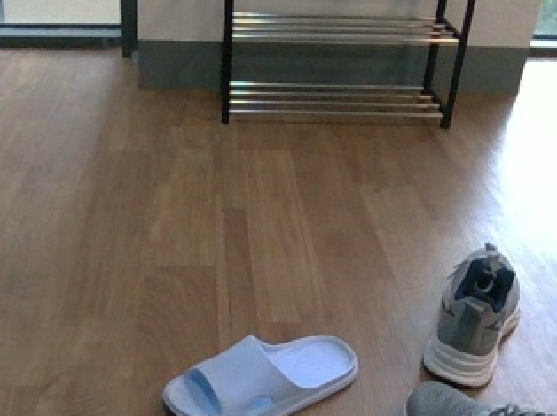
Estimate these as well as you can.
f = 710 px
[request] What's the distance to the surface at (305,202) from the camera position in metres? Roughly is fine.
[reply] Estimated at 1.2 m.
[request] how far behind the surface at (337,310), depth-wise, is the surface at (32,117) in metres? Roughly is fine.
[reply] Roughly 0.5 m farther from the camera.
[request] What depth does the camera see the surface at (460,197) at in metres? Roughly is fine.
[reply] The camera is 1.3 m from the surface at (460,197).
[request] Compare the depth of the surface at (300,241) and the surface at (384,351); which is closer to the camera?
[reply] The surface at (384,351) sits closer.
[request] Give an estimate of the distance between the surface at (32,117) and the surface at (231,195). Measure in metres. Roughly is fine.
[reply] approx 0.5 m
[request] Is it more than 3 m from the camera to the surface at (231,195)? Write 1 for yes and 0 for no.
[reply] 0
